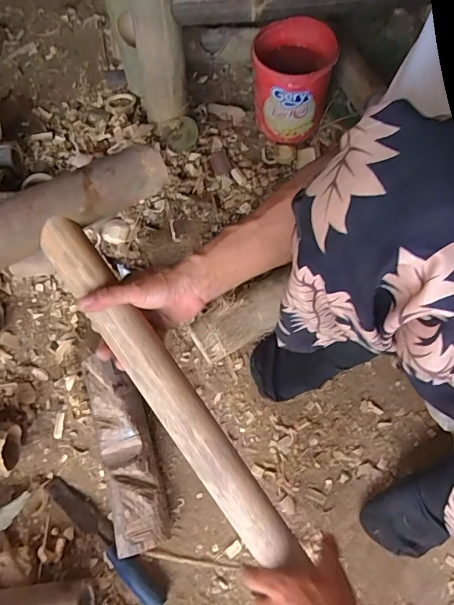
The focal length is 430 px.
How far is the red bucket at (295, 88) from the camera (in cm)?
79.3
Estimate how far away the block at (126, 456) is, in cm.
61.4
